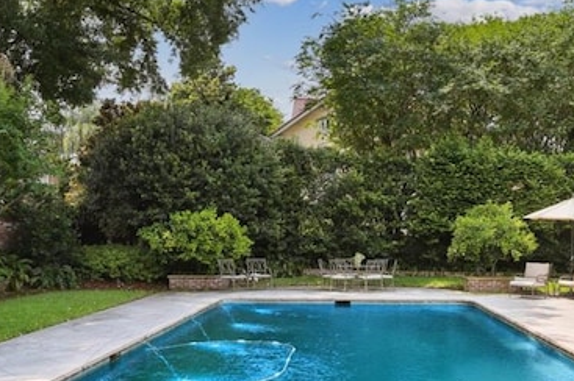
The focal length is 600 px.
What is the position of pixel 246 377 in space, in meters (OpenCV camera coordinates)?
(-0.56, 2.65, 8.54)

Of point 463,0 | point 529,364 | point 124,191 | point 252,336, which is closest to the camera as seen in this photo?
point 529,364

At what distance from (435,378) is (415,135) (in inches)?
555

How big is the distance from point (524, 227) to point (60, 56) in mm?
14761

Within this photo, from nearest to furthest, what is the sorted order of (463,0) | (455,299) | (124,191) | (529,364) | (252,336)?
(529,364) < (252,336) < (455,299) < (124,191) < (463,0)

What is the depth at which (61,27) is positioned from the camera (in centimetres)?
1874

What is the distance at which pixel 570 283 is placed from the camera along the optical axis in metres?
15.4

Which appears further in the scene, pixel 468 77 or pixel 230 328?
pixel 468 77

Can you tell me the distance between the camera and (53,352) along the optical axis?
349 inches

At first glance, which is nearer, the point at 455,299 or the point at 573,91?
the point at 455,299

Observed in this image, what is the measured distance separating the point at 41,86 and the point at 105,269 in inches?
251

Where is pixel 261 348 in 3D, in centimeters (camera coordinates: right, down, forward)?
(-41, 272, 1033)

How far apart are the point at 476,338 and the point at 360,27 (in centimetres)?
1312

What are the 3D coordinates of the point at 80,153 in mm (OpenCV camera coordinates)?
(-7106, -1244, 22143)

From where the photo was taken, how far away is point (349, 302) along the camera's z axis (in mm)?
14977

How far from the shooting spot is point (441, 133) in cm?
2157

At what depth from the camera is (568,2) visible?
22.1 m

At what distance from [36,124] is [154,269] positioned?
574cm

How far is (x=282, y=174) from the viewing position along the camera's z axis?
18.6 m

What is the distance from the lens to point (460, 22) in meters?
22.4

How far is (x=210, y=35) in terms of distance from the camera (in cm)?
1741

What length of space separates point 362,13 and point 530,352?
1481 centimetres

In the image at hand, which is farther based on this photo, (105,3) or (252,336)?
(105,3)
